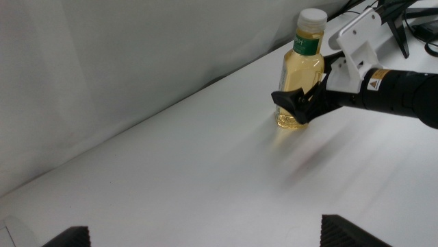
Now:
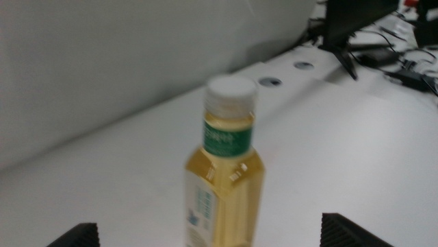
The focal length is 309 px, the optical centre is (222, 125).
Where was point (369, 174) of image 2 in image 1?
[403, 173]
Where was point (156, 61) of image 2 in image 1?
[205, 45]
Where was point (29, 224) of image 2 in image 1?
[110, 203]
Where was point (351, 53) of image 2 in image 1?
[405, 21]
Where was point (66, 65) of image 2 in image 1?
[129, 63]
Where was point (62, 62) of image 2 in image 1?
[126, 61]
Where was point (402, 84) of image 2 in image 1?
out of view
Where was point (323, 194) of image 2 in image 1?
[356, 192]
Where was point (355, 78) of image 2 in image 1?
[406, 55]
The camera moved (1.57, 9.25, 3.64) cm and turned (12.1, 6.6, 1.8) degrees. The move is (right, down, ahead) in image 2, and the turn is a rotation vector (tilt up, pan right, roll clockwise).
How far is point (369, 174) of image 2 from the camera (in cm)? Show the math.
Same point in image 1: (403, 173)
Lens distortion: small
Corrected for the turn = (403, 173) rotated by (-12.1, -6.6, -1.8) degrees = (368, 233)
Disparity in y = 233 − 174 = 59 px
Pixels from centre = 233 − 125 = 108 px
Depth = (focal length × move down − pixels from centre × move ahead) / disparity = (309 × 9.25 − 108 × 3.64) / 59 = (2858.25 − 393.12) / 59 = 2465.13 / 59 = 41.8 cm
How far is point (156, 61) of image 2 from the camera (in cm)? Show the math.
Same point in image 1: (205, 45)
Lens distortion: small
Corrected for the turn = (205, 45) rotated by (-12.1, -6.6, -1.8) degrees = (168, 113)
Disparity in y = 113 − 61 = 52 px
Pixels from centre = 113 − 125 = -12 px
Depth = (focal length × move down − pixels from centre × move ahead) / disparity = (309 × 9.25 − (-12) × 3.64) / 52 = (2858.25 − (-43.68)) / 52 = 2901.93 / 52 = 55.8 cm
